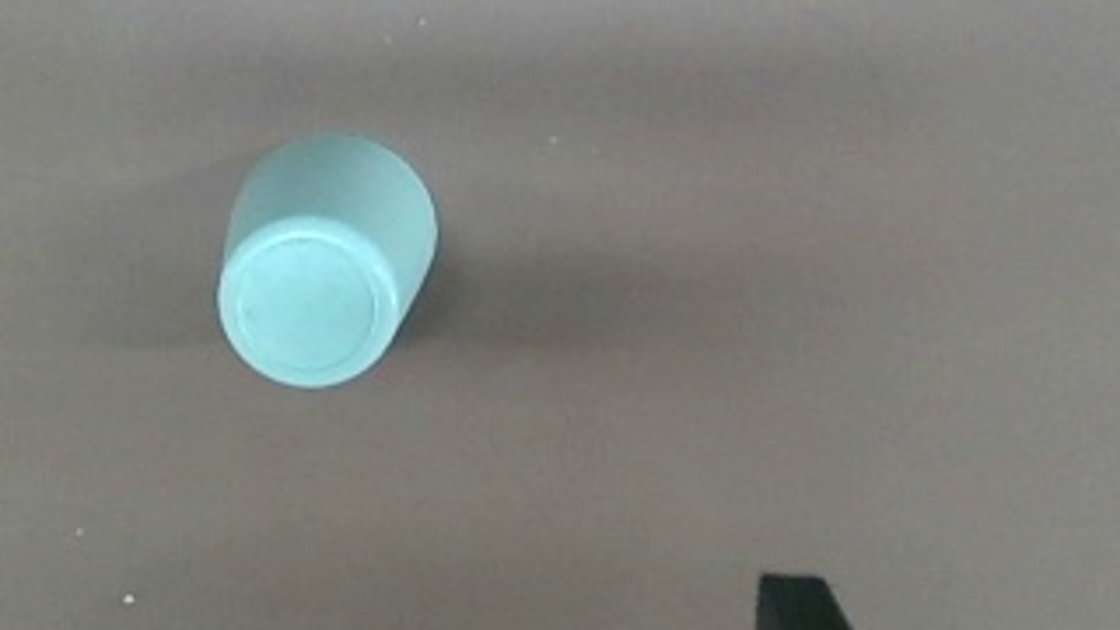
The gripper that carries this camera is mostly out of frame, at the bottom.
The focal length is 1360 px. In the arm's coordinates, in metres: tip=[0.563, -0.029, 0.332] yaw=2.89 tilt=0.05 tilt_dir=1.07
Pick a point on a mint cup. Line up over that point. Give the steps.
Mint cup: pixel (320, 264)
Going straight down, the gripper lands at: (432, 126)
Error right in the picture ≈ -0.033 m
Error up in the picture ≈ -0.027 m
Picture right, in the arm's axes = (cos(yaw), sin(yaw)) = (cos(2.89), sin(2.89)) = (-0.969, 0.249)
Picture up, in the arm's axes = (-sin(yaw), cos(yaw)) = (-0.249, -0.969)
Move = error right · picture right + error up · picture up = -0.033 · (-0.969, 0.249) + (-0.027) · (-0.249, -0.969) = (0.039, 0.018) m
Target = tip + move = (0.563, -0.029) + (0.039, 0.018) = (0.602, -0.011) m
Distance to move = √(0.039² + 0.018²) = 0.043 m
Lined up before moving (within 0.02 m)? 0.043 ≥ 0.02, so no
